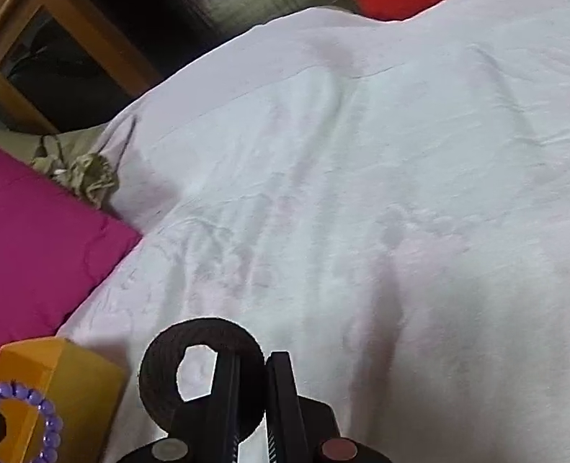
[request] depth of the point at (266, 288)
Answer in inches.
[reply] The depth is 12.3 in.
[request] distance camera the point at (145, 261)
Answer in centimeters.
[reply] Roughly 48.2 cm from the viewpoint.
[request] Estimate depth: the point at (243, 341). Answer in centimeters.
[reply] Estimated at 12.3 cm.
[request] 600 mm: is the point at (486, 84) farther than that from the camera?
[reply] No
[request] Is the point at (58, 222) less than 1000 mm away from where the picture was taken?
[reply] Yes
